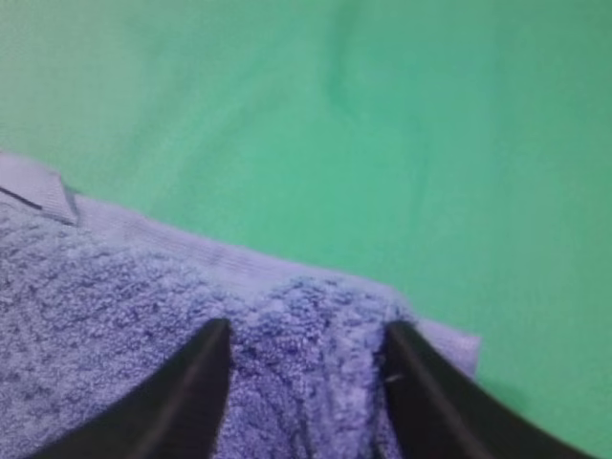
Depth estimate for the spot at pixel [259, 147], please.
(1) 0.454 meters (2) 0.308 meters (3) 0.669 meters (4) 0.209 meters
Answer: (4) 0.209 meters
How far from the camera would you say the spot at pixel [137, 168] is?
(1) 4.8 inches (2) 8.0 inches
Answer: (2) 8.0 inches
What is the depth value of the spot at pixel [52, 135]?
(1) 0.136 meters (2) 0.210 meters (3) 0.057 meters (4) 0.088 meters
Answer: (2) 0.210 meters
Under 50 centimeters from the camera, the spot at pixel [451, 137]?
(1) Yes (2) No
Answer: (1) Yes
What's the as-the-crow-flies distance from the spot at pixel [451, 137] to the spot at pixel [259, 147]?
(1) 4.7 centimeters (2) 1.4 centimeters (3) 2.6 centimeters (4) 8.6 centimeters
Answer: (4) 8.6 centimeters
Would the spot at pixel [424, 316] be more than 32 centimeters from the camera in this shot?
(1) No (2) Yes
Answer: (1) No
